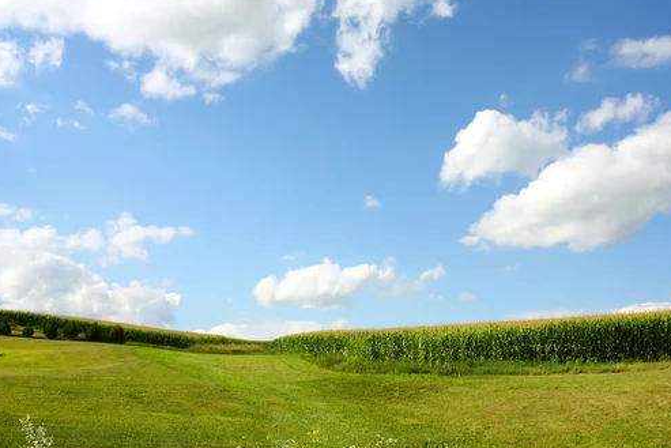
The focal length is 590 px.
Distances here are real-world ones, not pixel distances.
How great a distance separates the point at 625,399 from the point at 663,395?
1253mm

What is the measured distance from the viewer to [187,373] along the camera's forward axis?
2538cm

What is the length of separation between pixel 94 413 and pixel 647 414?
14473 millimetres

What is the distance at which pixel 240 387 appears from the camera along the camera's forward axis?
21.8 metres

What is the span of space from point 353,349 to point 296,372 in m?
7.57

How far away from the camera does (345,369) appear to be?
92.4 ft

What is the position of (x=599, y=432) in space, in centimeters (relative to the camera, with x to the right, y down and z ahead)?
(639, 505, 1398)

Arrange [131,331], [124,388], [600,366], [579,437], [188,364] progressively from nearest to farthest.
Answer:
[579,437] → [124,388] → [600,366] → [188,364] → [131,331]

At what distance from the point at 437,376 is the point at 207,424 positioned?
1235 centimetres

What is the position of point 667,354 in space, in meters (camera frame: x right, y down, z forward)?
(15.94, 6.29, 27.66)

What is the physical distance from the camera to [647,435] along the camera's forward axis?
13565 mm

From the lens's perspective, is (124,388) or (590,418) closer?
(590,418)

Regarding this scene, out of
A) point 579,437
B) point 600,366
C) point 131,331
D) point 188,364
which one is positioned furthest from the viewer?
point 131,331

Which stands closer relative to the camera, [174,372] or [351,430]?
[351,430]

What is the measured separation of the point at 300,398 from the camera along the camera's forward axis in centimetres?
2002

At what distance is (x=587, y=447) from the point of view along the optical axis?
12736 mm

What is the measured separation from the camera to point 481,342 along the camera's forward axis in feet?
93.6

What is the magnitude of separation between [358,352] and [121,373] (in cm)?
1418

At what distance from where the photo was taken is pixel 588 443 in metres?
13.1

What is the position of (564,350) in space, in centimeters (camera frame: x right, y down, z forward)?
(1088, 604, 2760)

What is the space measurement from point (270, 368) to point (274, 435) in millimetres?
15947

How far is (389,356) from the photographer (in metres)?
31.5
